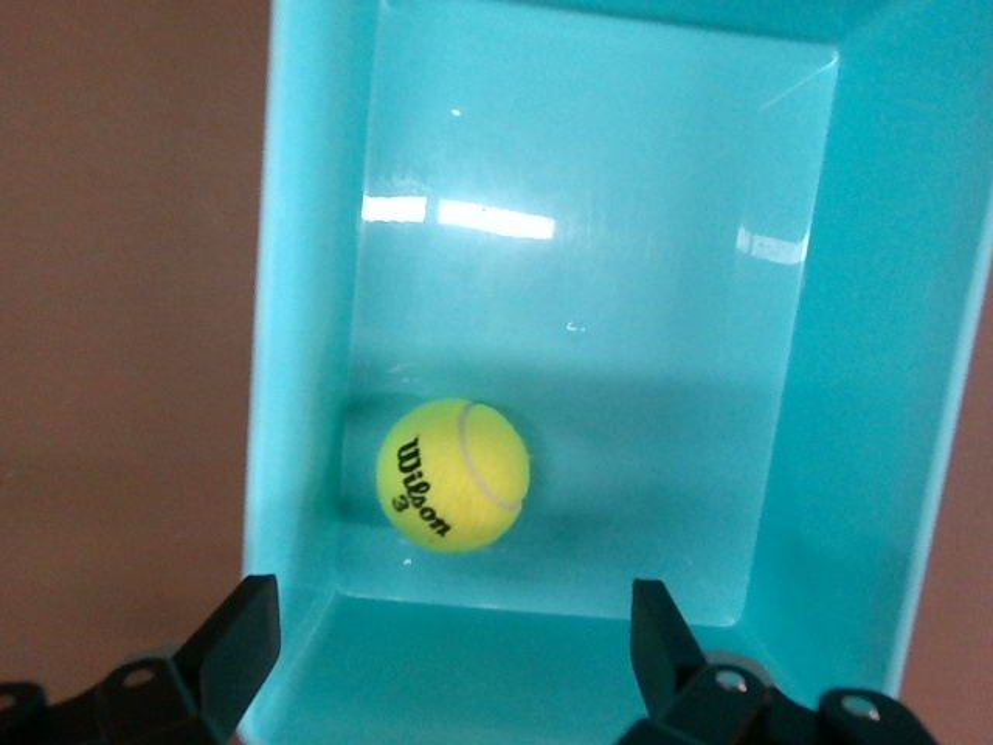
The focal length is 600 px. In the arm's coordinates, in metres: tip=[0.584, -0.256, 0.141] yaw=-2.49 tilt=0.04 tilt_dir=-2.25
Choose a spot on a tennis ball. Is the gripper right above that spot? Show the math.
Tennis ball: at (453, 474)
Spot straight below the gripper: (463, 508)
Offset right in the picture ~ -0.004 m
Offset up in the picture ~ 0.013 m
Picture right, in the arm's axes = (cos(yaw), sin(yaw)) = (cos(-2.49), sin(-2.49)) = (-0.795, -0.606)
Picture up, in the arm's axes = (-sin(yaw), cos(yaw)) = (0.606, -0.795)
Move = offset right * picture right + offset up * picture up = -0.004 * (-0.795, -0.606) + 0.013 * (0.606, -0.795) = (0.011, -0.008) m
New position = tip + move = (0.584, -0.256) + (0.011, -0.008) = (0.595, -0.264) m
Distance to move = sqrt(0.011**2 + (-0.008)**2) = 0.014 m
Lined up (within 0.02 m)? 0.014 < 0.02, so yes
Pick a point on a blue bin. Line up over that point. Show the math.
Blue bin: at (674, 232)
Spot straight below the gripper: (463, 508)
Offset right in the picture ~ 0.102 m
Offset up in the picture ~ 0.114 m
Picture right, in the arm's axes = (cos(yaw), sin(yaw)) = (cos(-2.49), sin(-2.49)) = (-0.795, -0.606)
Picture up, in the arm's axes = (-sin(yaw), cos(yaw)) = (0.606, -0.795)
Move = offset right * picture right + offset up * picture up = 0.102 * (-0.795, -0.606) + 0.114 * (0.606, -0.795) = (-0.012, -0.152) m
New position = tip + move = (0.584, -0.256) + (-0.012, -0.152) = (0.572, -0.408) m
Distance to move = sqrt((-0.012)**2 + (-0.152)**2) = 0.152 m
Lined up before the move (within 0.02 m)? 0.152 >= 0.02, so no
